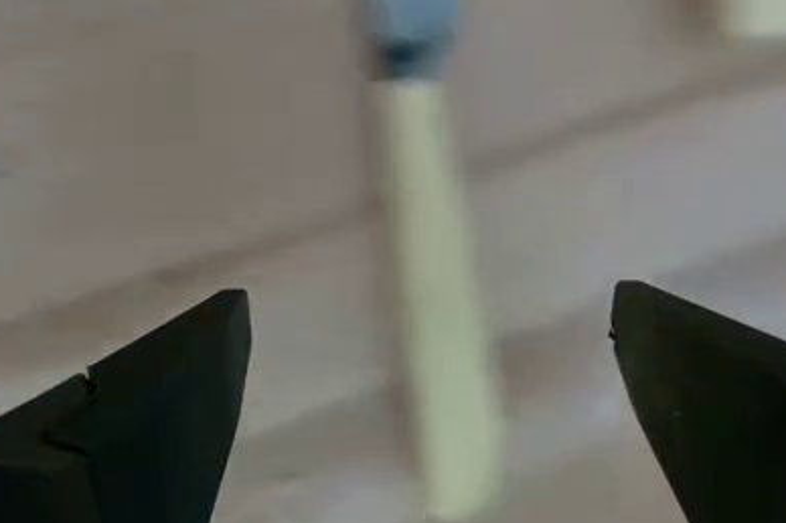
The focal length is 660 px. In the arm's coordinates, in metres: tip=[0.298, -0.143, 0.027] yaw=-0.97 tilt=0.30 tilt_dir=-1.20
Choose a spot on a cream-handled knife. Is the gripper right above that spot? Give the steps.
Cream-handled knife: at (426, 299)
Going straight down, the gripper lands at: (378, 237)
Error right in the image ≈ 0.010 m
Error up in the image ≈ -0.015 m
Image right, in the arm's axes = (cos(yaw), sin(yaw)) = (cos(-0.97), sin(-0.97)) = (0.565, -0.825)
Image up, in the arm's axes = (-sin(yaw), cos(yaw)) = (0.825, 0.565)
Move = error right × image right + error up × image up = 0.010 × (0.565, -0.825) + (-0.015) × (0.825, 0.565) = (-0.007, -0.017) m
New position = tip + move = (0.298, -0.143) + (-0.007, -0.017) = (0.291, -0.160) m
Length of the move = √((-0.007)² + (-0.017)²) = 0.018 m
Lined up (within 0.02 m)? 0.018 < 0.02, so yes
